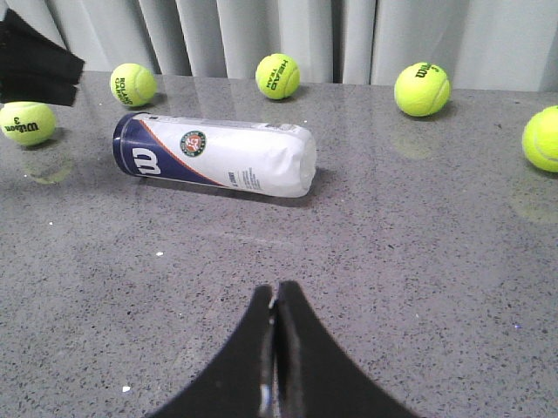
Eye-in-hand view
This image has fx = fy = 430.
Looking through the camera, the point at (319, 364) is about 7.5 centimetres away.
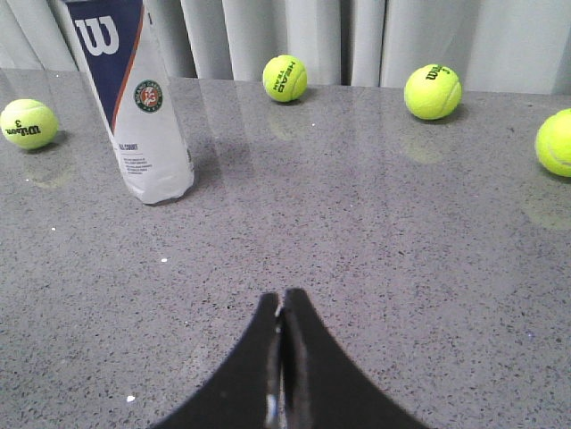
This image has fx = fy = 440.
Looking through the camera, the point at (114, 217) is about 46.9 centimetres away.
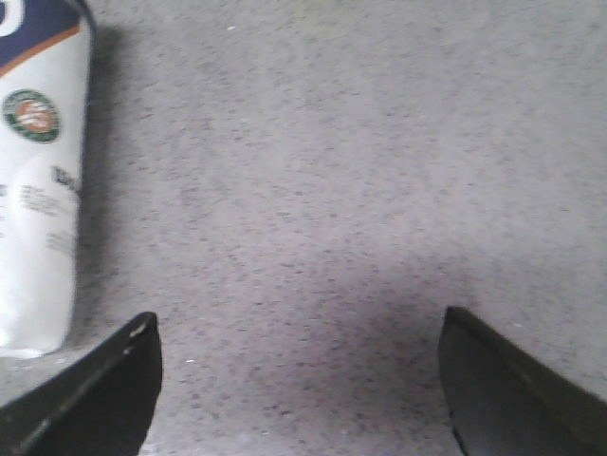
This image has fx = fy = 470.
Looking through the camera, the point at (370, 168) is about 31.2 centimetres away.
